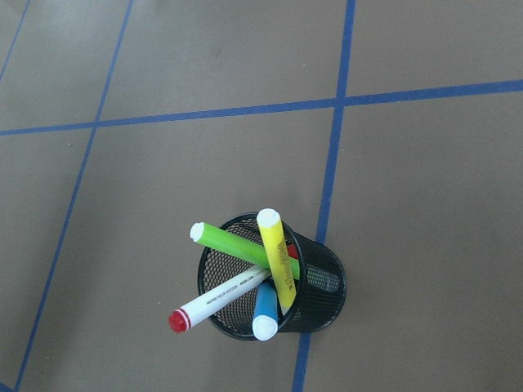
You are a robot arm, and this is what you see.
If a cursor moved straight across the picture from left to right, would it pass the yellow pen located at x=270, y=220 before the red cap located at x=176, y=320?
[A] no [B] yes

A

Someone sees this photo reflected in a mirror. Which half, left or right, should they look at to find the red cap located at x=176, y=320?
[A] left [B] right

B

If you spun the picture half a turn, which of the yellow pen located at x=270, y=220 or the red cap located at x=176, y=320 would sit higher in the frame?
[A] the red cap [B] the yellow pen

A

